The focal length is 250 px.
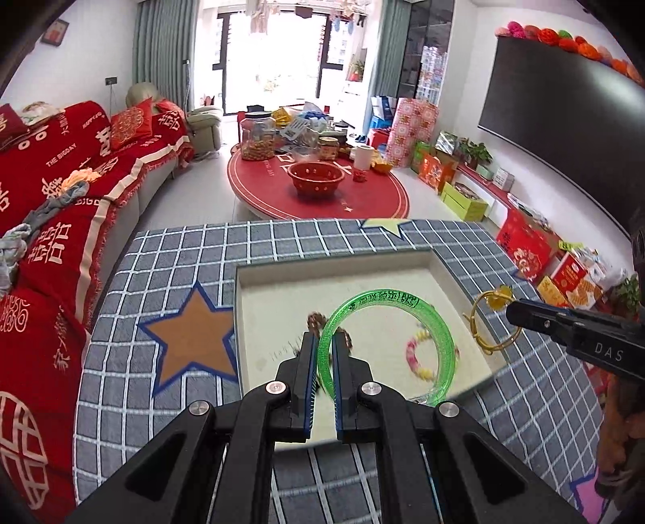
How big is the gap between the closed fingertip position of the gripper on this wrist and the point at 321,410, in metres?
0.12

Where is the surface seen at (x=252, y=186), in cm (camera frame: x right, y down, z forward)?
(-24.3, -29.9, 77.3)

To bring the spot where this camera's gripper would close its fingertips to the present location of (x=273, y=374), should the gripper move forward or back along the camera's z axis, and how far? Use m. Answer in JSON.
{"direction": "forward", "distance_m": 0.099}

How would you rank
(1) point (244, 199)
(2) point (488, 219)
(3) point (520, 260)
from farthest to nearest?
(2) point (488, 219) > (3) point (520, 260) > (1) point (244, 199)

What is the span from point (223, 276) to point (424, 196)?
199.8cm

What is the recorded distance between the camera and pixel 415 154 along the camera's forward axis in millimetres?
2237

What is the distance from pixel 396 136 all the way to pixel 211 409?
2649 mm

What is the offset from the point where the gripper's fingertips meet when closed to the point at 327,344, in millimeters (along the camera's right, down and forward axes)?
(1, -1, -10)

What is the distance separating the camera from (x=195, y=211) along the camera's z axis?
55.09 inches

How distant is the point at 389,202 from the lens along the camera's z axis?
783 mm

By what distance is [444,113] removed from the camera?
1.98m

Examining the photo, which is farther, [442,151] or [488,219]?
[442,151]

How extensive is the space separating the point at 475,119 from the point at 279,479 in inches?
111.72

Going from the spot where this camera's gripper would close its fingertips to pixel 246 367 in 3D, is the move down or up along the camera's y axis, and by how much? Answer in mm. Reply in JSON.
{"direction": "down", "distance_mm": 58}

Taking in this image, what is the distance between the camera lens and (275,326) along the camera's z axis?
0.27 m

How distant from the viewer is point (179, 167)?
175.1 centimetres

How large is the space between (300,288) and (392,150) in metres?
2.43

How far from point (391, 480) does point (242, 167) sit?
3.444ft

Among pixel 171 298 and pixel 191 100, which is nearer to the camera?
pixel 171 298

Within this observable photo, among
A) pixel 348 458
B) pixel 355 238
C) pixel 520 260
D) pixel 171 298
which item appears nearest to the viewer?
pixel 348 458

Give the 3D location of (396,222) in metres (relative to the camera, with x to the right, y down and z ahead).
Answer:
(0.138, -0.105, 0.465)

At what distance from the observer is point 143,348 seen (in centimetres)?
22.4

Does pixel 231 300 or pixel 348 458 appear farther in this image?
pixel 231 300

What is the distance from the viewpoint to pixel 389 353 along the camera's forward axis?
0.26 meters

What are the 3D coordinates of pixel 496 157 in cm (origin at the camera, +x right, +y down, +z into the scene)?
(156.5, -108.5, 169.1)

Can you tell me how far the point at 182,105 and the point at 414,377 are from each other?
3.37m

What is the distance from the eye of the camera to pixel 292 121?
109.1 cm
